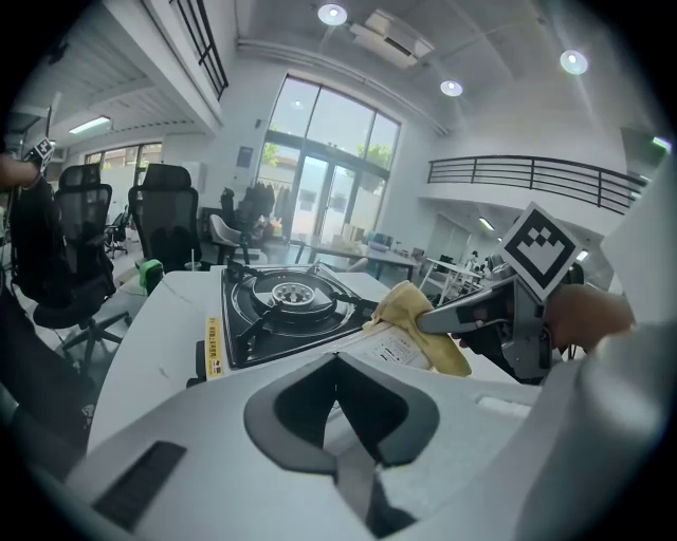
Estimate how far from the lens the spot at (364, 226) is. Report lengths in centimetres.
447.4cm

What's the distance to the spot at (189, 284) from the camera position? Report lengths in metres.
0.304m

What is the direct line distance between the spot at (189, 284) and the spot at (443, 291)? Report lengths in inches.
102.8in

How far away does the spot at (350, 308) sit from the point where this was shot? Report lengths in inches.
10.1in

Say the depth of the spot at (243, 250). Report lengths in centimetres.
115.0cm

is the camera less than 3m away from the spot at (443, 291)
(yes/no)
Yes

